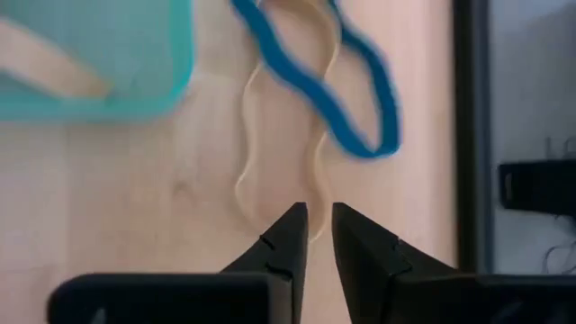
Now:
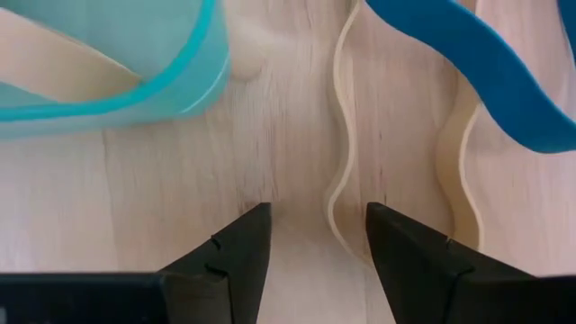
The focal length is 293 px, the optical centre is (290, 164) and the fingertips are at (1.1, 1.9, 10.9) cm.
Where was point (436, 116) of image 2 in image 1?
[306, 138]
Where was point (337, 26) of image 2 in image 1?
[247, 73]
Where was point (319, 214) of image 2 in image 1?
[228, 190]
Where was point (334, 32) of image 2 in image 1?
[245, 77]
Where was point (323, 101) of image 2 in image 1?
[235, 119]
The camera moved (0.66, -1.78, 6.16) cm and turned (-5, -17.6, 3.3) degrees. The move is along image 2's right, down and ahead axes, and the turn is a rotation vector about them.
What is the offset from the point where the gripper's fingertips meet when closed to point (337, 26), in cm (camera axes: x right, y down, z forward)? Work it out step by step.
Match in image 1: (247, 73)
Lens distortion: small
With the camera's turn undone = (247, 73) rotated by (5, 17.6, -3.3) degrees = (332, 44)
Shift in y = 44 - 26 = 18 px
Pixels from centre = 44 - 164 = -120 px
Depth = (focal length * move down - pixels from centre * move ahead) / shift = (293 * (-1.78) - (-120) * 6.16) / 18 = (-521.54 - (-739.2)) / 18 = 217.66 / 18 = 12.1 cm
Right of the camera = (x - centre x) * depth / focal length = (337 - 290) * 12.1 / 293 = 1.9 cm
Down from the camera = (y - centre y) * depth / focal length = (26 - 164) * 12.1 / 293 = -5.7 cm
Offset = (right, down, depth) - fingertips = (1.9, -5.7, 12.1) - (1.1, 1.9, 10.9) = (0.8, -7.6, 1.2) cm
Would the fingertips close on that exact spot? no
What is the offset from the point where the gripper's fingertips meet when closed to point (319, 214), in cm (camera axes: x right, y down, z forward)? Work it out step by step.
Match in image 1: (228, 190)
Lens distortion: small
With the camera's turn undone = (228, 190) rotated by (5, 17.6, -3.3) degrees = (320, 165)
Shift in y = 165 - 214 = -49 px
Pixels from centre = 165 - 164 = 1 px
Depth = (focal length * move down - pixels from centre * move ahead) / shift = (293 * (-1.78) - 1 * 6.16) / (-49) = (-521.54 - 6.16) / (-49) = -527.7 / (-49) = 10.8 cm
Right of the camera = (x - centre x) * depth / focal length = (319 - 290) * 10.8 / 293 = 1.1 cm
Down from the camera = (y - centre y) * depth / focal length = (214 - 164) * 10.8 / 293 = 1.8 cm
Offset = (right, down, depth) - fingertips = (1.1, 1.8, 10.8) - (1.1, 1.9, 10.9) = (0.0, -0.1, -0.1) cm
Would the fingertips close on that exact spot? yes
